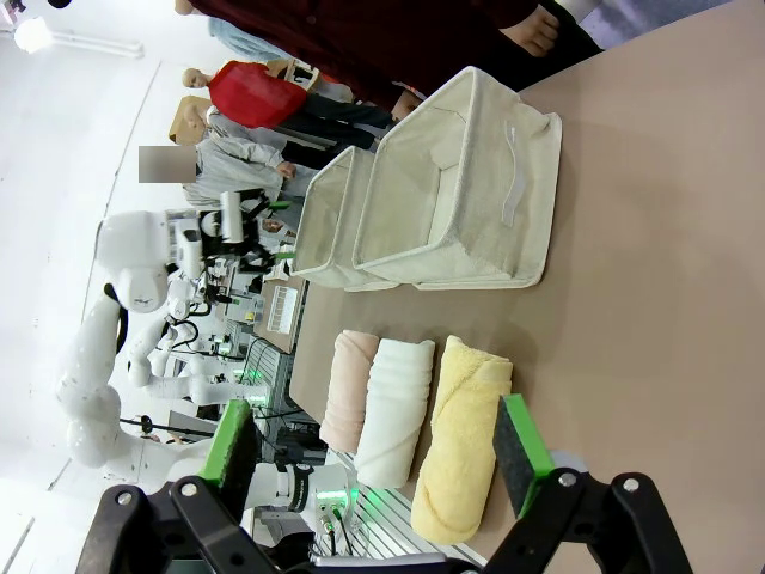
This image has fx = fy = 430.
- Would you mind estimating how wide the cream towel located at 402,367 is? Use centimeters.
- Just about 7.8 cm.
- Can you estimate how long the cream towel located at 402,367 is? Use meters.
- 0.202 m, roughly.
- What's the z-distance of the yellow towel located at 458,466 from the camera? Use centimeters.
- Estimated at 42.2 cm.
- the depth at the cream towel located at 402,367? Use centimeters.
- It's 57.4 cm away.
